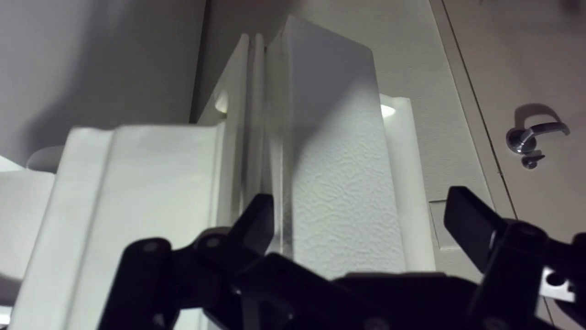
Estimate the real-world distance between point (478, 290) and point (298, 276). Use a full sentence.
Going straight from point (478, 290) to point (298, 276) covers 0.043 m.
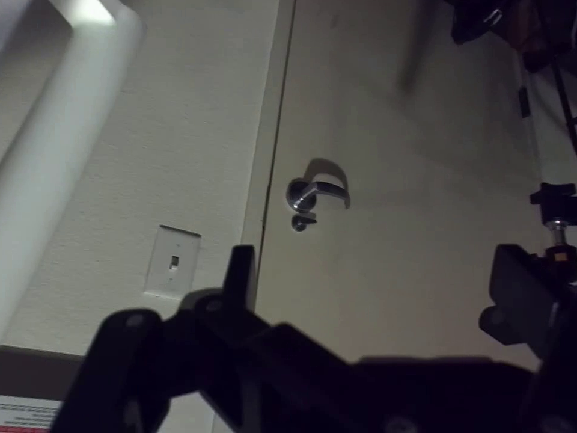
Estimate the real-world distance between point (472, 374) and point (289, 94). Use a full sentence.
Going straight from point (472, 374) to point (289, 94) covers 1.005 m.
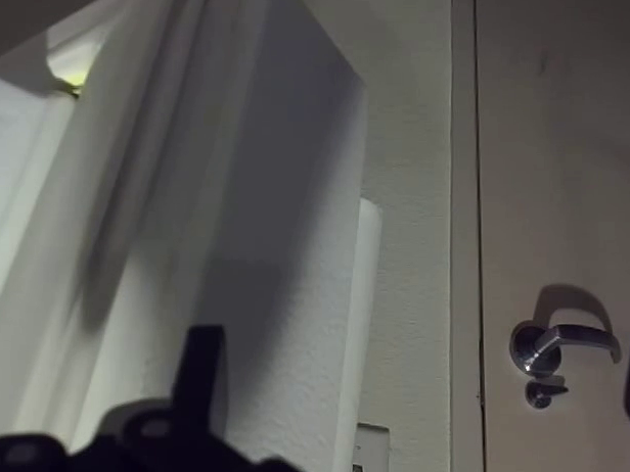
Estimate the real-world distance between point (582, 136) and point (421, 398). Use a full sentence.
Going straight from point (582, 136) to point (421, 398) covers 0.597 m.
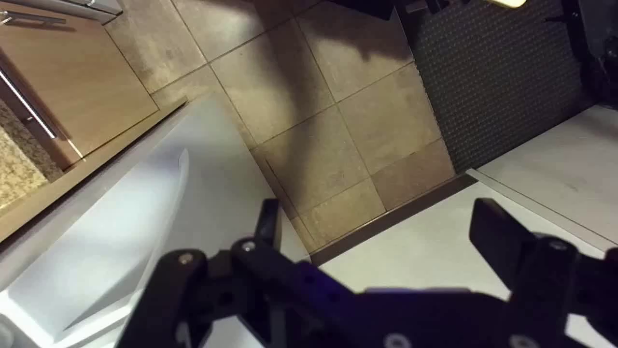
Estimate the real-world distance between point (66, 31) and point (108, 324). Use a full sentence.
Going straight from point (66, 31) to point (108, 324) covers 0.827 m.
